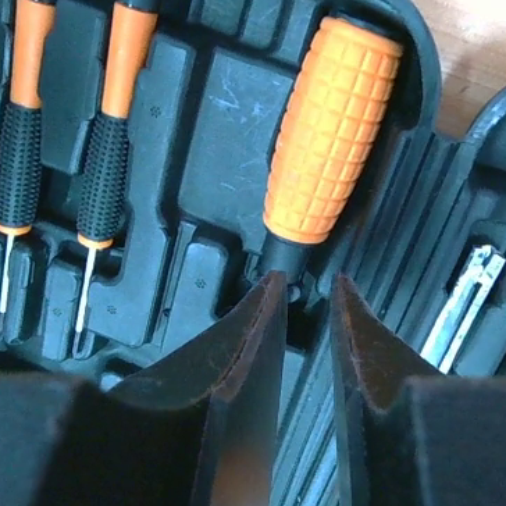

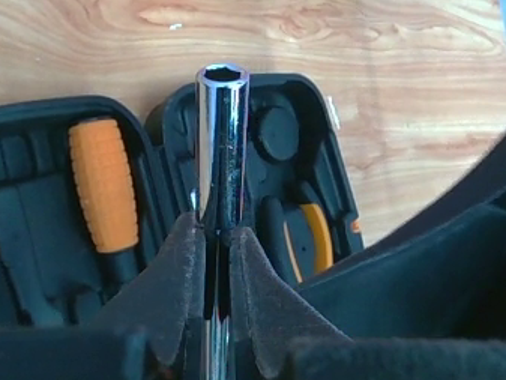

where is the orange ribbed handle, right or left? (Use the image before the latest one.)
right
